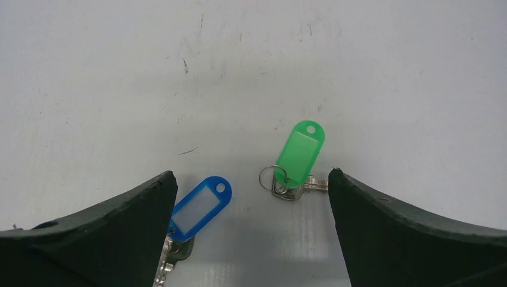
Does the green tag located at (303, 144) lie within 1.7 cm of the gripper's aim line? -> no
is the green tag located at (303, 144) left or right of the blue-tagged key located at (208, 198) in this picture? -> right
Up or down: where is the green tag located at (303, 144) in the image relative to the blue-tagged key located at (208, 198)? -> up
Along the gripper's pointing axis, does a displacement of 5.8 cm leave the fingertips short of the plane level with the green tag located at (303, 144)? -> no
